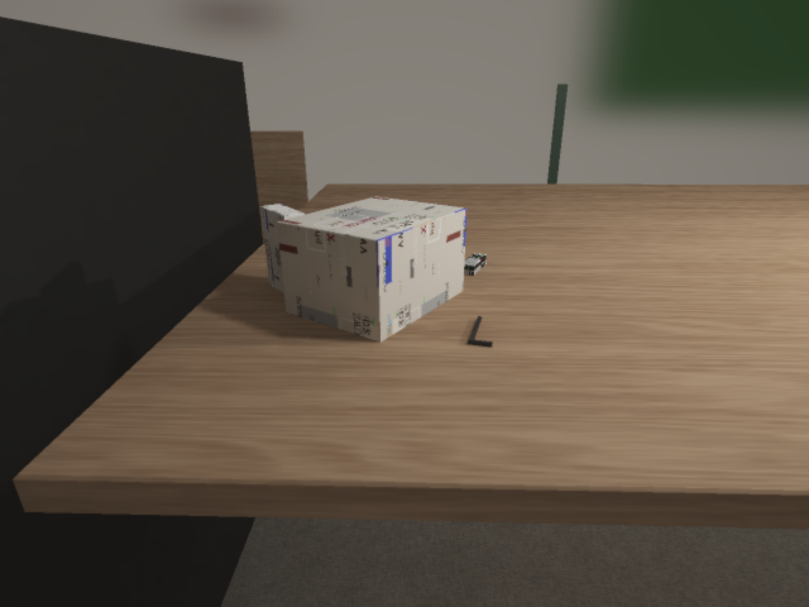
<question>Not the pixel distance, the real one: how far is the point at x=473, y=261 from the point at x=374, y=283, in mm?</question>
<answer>238</answer>
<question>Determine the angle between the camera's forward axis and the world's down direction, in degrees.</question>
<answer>67</answer>
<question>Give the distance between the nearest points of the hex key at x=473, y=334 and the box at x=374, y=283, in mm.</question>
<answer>50</answer>
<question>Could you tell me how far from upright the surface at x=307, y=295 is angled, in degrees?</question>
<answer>0</answer>
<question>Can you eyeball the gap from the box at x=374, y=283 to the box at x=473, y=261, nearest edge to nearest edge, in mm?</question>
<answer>53</answer>
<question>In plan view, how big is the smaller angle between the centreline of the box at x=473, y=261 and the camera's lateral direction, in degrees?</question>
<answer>64</answer>
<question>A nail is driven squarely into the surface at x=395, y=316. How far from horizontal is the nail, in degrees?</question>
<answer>0</answer>
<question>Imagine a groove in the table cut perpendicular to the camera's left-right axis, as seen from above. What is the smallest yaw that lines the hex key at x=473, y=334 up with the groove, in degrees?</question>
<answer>16</answer>
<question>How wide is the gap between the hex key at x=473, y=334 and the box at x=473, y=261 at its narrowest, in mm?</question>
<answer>135</answer>
